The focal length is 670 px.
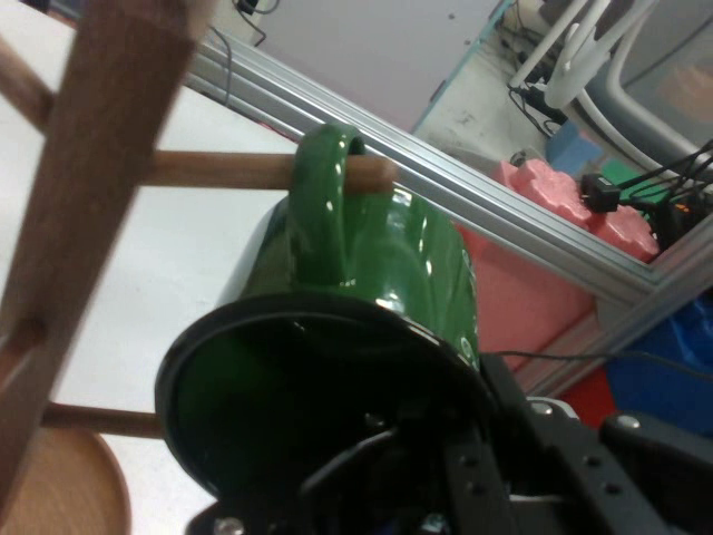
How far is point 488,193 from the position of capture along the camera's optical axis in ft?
3.44

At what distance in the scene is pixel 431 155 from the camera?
102.5cm

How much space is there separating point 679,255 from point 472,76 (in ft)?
6.93

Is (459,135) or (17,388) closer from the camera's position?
(17,388)

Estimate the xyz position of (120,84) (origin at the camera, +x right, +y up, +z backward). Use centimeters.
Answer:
(-4.8, 3.7, -13.8)

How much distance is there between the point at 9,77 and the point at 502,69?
337.9cm

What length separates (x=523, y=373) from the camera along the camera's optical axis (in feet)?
4.52

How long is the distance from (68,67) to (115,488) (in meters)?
0.31

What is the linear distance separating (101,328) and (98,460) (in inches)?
4.23

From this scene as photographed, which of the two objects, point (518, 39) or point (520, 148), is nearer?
point (520, 148)

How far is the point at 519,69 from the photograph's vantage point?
314.2cm

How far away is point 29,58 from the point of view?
24.51 inches

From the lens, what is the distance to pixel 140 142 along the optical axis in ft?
0.48

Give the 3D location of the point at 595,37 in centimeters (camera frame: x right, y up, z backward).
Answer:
(59.7, 57.6, -170.5)

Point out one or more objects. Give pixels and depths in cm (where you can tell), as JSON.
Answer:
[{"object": "green mug", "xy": [368, 279]}, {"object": "horizontal peg", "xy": [224, 169], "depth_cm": 17.2}]

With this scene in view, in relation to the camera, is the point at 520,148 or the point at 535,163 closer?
the point at 535,163

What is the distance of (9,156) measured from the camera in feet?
1.77

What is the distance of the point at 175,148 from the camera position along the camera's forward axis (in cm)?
64.8
